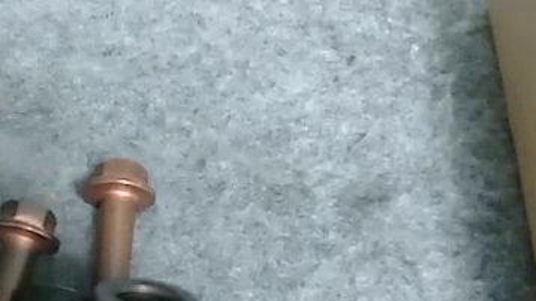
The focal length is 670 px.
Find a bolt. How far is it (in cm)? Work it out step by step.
Position in the image: (117, 187)
Endpoints: (112, 159), (130, 266)
Apparent size = √((130 - 112)² + (266 - 159)²) = 109 px
Physical size ≈ 3.0 cm
Depth = focal length × physical size / apparent size = 670 × 3.0 / 109 = 18.4 cm
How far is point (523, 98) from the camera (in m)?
0.18
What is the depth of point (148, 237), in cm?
18.3
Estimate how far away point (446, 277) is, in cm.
17.3
